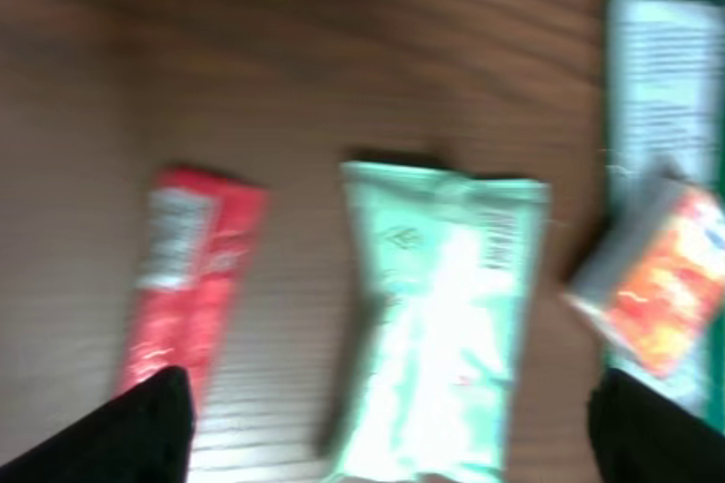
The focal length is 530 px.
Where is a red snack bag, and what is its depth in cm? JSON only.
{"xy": [208, 208], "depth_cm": 18.4}
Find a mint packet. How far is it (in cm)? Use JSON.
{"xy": [450, 227], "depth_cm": 19.8}
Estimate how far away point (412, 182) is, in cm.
20.3
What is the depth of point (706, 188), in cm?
25.7
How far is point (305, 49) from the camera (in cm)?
19.6
